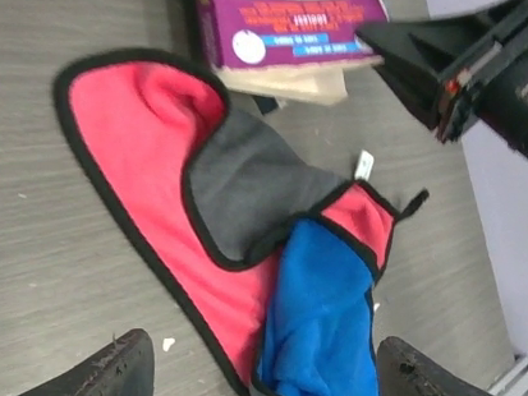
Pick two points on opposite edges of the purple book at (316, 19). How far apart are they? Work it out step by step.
Physical size ≈ 13.7 cm
Edges: (201, 19), (385, 19)
Size in the image = 385 − 201 = 184 px
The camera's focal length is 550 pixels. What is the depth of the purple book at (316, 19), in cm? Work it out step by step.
Depth = focal length × physical size ÷ size in the image = 550 × 13.7 ÷ 184 = 41.0 cm
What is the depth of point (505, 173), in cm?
71.3
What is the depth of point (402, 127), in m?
0.627
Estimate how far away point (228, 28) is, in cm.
37.7
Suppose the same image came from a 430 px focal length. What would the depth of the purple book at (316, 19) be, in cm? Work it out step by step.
Depth = focal length × physical size ÷ size in the image = 430 × 13.7 ÷ 184 = 32.0 cm
